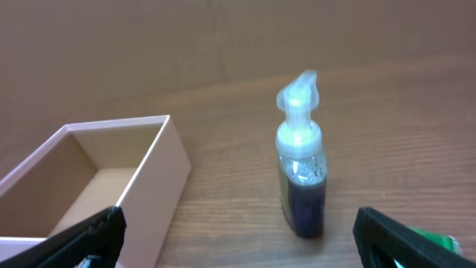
Compared with the jaws, the box at (113,162) is further to the left in the image.
to line up with the gripper, the bottle should go in the frame to the left.
the depth move for the bottle to reach the box at (113,162), relative to the camera, is farther
